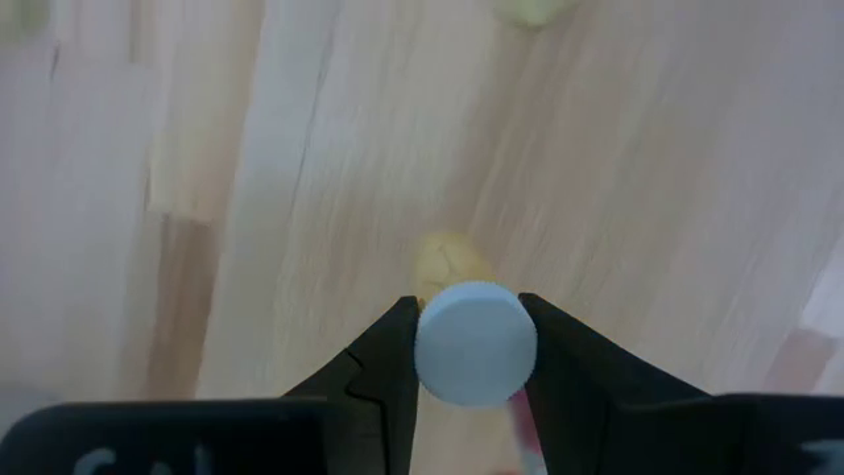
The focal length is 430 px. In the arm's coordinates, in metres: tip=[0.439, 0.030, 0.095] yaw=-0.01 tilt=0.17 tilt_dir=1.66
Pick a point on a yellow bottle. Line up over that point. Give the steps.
Yellow bottle: pixel (476, 346)
Spot straight below the gripper: (465, 316)
Gap right in the image ≈ 0.001 m
Gap up in the image ≈ 0.002 m
Image right, in the arm's axes = (cos(yaw), sin(yaw)) = (cos(-0.01), sin(-0.01)) = (1.000, -0.010)
Image up, in the arm's axes = (-sin(yaw), cos(yaw)) = (0.010, 1.000)
Move = gap right × image right + gap up × image up = 0.001 × (1.000, -0.010) + 0.002 × (0.010, 1.000) = (0.001, 0.002) m
Goal = tip + move = (0.439, 0.030) + (0.001, 0.002) = (0.440, 0.032) m
Length of the move = √(0.001² + 0.002²) = 0.002 m
Lined up already (within 0.02 m)? 0.002 < 0.02, so yes
